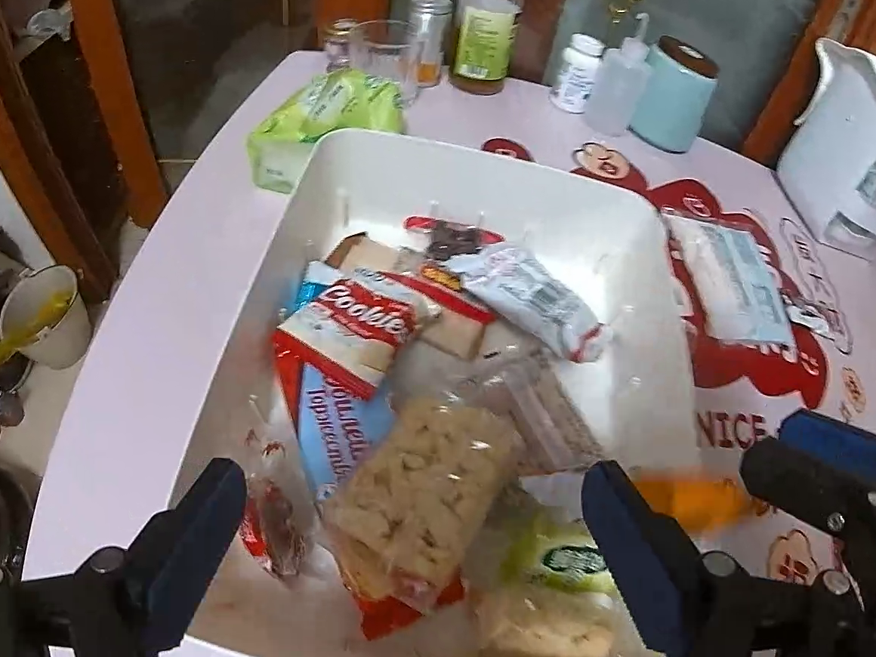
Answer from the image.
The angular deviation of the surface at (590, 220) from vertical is 3 degrees.
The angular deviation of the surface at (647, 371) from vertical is 2 degrees.
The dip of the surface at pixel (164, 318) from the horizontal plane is 0 degrees.
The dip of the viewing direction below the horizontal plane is 56 degrees.
